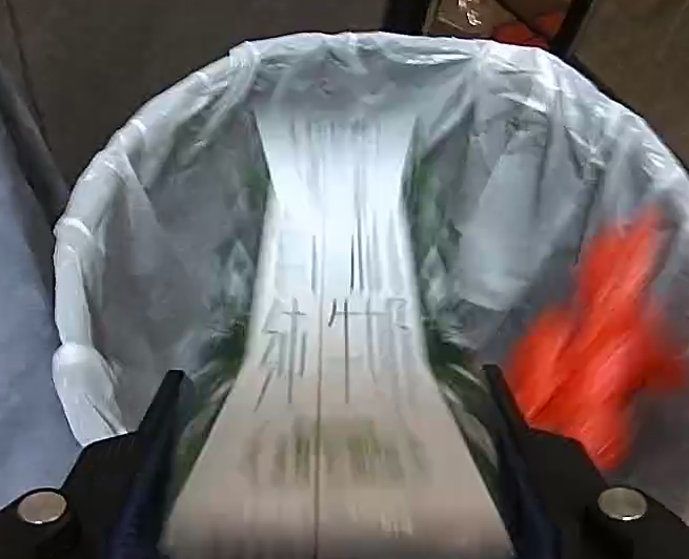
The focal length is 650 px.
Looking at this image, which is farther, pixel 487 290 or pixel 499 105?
pixel 487 290

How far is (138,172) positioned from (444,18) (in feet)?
2.90

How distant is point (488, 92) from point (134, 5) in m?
0.50

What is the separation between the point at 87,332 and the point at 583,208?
0.22m

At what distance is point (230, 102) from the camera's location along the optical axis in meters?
0.25

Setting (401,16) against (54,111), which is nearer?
(54,111)

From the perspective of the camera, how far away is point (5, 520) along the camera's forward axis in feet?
0.24

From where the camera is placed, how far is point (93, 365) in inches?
6.96

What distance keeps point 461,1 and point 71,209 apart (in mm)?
901

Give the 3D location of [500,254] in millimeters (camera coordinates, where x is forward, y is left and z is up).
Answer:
(343, -84, 13)

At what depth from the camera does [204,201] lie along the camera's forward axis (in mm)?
276

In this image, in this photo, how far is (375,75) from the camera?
280 mm

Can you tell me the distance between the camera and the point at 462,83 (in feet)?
0.91

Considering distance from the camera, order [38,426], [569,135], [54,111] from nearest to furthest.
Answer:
1. [38,426]
2. [569,135]
3. [54,111]

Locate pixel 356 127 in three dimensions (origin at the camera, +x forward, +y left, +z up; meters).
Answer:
(0.300, -0.006, 0.071)

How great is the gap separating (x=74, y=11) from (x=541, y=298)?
1.762 ft

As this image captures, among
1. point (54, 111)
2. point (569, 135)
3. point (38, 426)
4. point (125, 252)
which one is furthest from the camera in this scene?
point (54, 111)

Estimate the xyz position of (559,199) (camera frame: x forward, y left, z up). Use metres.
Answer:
(0.299, -0.104, 0.037)

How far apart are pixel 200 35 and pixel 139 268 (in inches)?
22.22

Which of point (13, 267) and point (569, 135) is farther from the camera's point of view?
point (569, 135)

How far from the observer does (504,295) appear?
0.36 metres

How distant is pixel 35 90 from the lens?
0.64m

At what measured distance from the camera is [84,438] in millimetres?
166
